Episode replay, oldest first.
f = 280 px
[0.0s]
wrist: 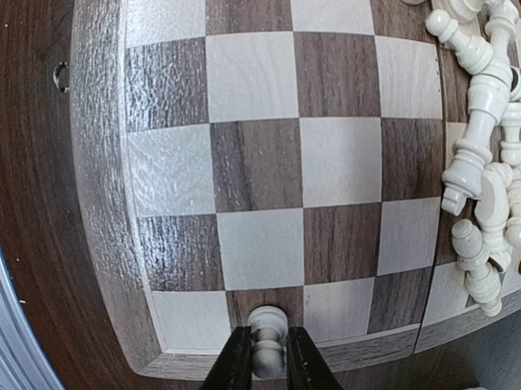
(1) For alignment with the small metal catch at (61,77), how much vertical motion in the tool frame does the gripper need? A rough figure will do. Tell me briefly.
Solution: Target offset 4 inches up.
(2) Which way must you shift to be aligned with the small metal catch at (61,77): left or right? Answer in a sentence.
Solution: I'm going with left.
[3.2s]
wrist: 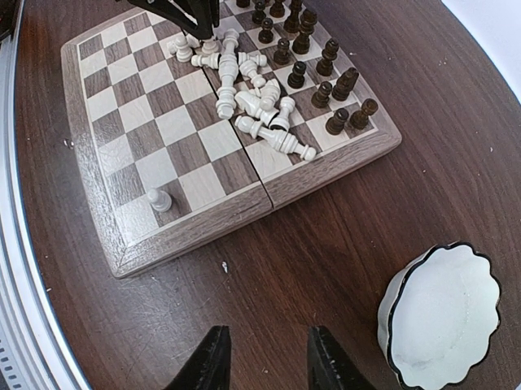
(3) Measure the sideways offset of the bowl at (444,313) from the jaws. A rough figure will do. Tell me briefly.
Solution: Should be 7 inches right.
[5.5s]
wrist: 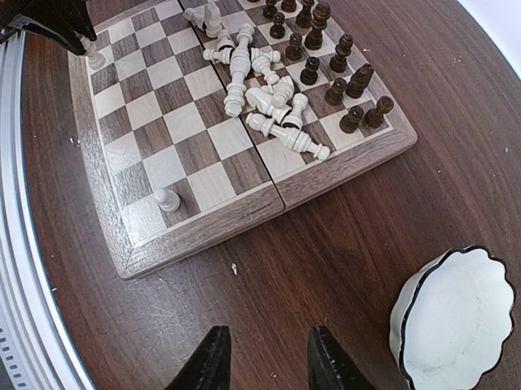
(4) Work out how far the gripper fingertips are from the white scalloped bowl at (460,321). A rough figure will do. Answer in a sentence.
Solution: The white scalloped bowl at (460,321) is 9 inches away.
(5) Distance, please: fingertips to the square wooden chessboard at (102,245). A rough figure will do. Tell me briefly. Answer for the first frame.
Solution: 3 inches away.
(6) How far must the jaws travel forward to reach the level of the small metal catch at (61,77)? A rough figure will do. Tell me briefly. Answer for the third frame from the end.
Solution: Something like 2 inches.
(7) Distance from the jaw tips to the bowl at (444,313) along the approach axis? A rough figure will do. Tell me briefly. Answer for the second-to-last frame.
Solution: 4 inches from the fingertips.
